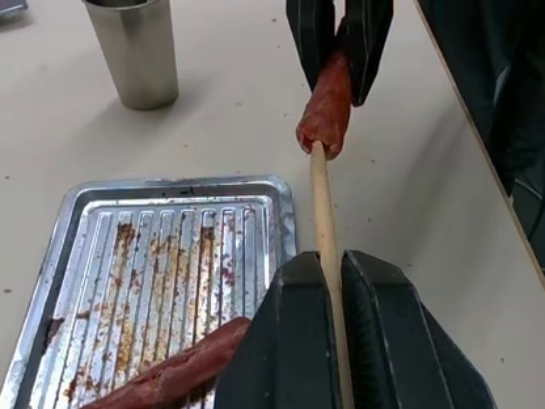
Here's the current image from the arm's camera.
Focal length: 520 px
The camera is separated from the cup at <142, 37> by 371 mm.
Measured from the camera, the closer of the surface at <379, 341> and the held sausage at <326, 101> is the surface at <379, 341>.
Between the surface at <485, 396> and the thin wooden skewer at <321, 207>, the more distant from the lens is the thin wooden skewer at <321, 207>.
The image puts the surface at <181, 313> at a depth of 266 mm.
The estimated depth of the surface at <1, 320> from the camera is 273 mm.
